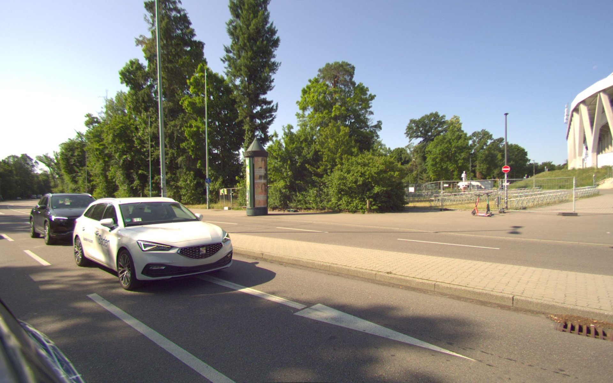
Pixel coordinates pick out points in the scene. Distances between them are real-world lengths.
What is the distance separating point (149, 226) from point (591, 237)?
13.5 meters

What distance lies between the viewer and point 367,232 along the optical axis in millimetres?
13018

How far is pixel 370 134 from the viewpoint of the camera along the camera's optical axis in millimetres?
47001

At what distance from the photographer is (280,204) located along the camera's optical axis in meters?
26.0

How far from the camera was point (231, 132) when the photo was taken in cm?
3739

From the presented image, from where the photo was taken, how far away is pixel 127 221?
20.8ft

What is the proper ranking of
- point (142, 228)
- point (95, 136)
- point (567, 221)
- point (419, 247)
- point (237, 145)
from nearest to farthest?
point (142, 228)
point (419, 247)
point (567, 221)
point (237, 145)
point (95, 136)

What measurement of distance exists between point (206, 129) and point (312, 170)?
568 inches

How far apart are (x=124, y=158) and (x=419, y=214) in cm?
4425

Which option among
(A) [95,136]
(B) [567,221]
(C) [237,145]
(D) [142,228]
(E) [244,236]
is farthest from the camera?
(A) [95,136]

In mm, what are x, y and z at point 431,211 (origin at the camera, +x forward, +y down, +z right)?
(22025, 1405, 8991)

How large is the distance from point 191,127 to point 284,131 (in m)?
16.3

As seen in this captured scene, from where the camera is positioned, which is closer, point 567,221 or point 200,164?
point 567,221

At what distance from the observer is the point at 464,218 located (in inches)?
667

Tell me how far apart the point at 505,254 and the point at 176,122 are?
37.1 metres

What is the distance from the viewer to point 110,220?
218 inches

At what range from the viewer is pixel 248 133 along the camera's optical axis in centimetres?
3428

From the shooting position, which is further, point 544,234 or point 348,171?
point 348,171

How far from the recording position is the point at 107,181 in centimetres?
6730

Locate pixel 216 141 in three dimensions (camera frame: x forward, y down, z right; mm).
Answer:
(35942, -5326, -9566)

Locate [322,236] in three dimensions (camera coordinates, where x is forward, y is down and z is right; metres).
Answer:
(11.56, 1.64, 0.74)

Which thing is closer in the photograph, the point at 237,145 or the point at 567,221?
the point at 567,221

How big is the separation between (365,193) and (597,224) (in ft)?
38.6
